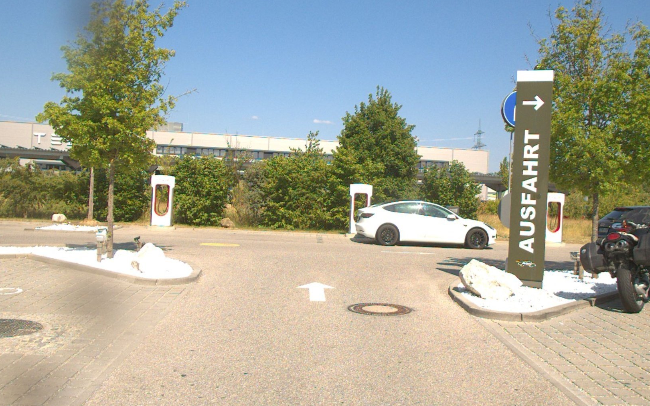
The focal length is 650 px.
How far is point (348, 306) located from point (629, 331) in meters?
3.20

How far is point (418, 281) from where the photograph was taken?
10.1 metres

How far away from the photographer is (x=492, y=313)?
7473 mm

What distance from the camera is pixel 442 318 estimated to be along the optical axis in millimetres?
7501

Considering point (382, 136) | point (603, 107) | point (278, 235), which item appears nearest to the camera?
point (603, 107)

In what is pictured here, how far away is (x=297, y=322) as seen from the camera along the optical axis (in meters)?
7.14

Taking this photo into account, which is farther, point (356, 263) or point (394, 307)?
point (356, 263)

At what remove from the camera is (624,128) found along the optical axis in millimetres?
10279

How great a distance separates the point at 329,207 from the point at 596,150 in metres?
16.0

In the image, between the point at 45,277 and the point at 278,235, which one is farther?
the point at 278,235

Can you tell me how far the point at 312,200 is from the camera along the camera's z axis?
25.2m

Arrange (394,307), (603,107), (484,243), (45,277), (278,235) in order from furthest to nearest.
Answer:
1. (278,235)
2. (484,243)
3. (603,107)
4. (45,277)
5. (394,307)

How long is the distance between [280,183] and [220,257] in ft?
40.8

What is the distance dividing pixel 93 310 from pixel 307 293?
2764mm

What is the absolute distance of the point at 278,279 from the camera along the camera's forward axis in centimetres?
999

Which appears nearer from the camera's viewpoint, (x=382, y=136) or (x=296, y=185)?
(x=296, y=185)

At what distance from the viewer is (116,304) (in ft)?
26.0

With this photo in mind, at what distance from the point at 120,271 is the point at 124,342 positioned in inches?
158

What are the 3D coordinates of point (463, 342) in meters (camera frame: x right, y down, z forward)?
(1.36, 1.30, 6.36)

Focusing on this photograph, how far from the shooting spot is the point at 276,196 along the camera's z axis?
82.0ft

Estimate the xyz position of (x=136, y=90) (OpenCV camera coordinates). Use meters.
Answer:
(-3.41, -1.94, 11.72)

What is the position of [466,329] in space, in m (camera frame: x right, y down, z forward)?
(1.50, 1.27, 6.83)

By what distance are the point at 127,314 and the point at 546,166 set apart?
24.4ft
